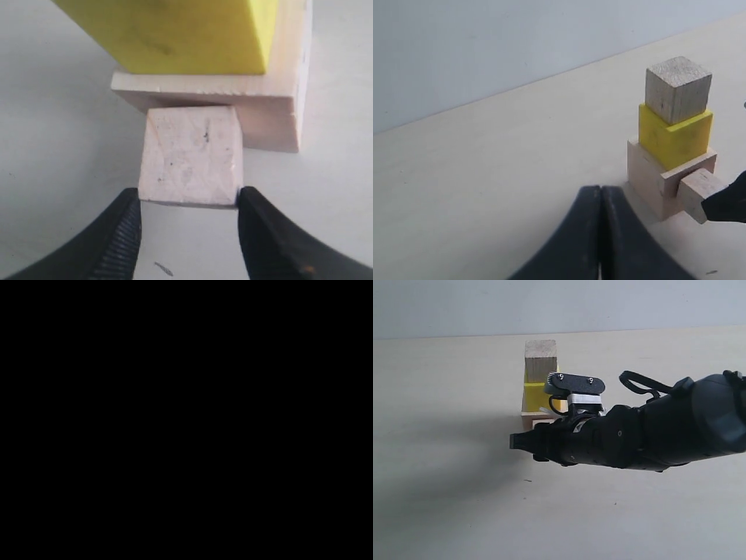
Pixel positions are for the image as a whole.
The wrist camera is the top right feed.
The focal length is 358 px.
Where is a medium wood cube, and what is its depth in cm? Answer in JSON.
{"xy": [678, 89], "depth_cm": 33.1}
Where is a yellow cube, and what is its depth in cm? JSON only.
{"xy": [671, 137], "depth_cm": 35.4}
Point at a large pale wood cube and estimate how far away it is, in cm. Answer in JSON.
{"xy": [645, 178], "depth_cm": 41.6}
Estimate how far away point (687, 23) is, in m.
0.786
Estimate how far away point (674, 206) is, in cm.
41.6
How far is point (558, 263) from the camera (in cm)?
7.3
